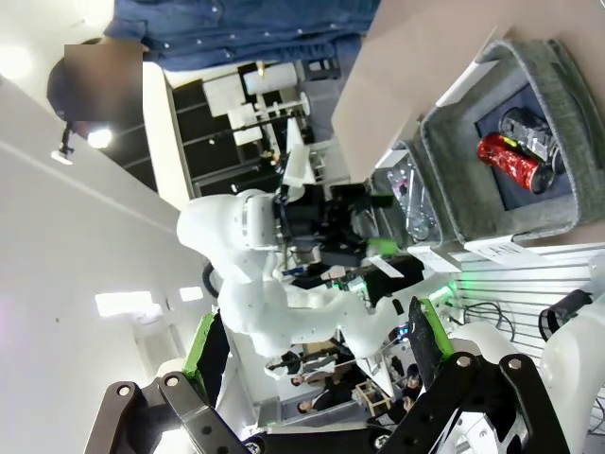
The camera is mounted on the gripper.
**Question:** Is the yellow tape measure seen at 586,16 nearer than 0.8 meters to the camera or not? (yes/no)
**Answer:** The camera can't see the yellow tape measure from here.

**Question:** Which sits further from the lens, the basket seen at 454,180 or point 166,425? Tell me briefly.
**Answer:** The basket seen at 454,180 is the more distant one.

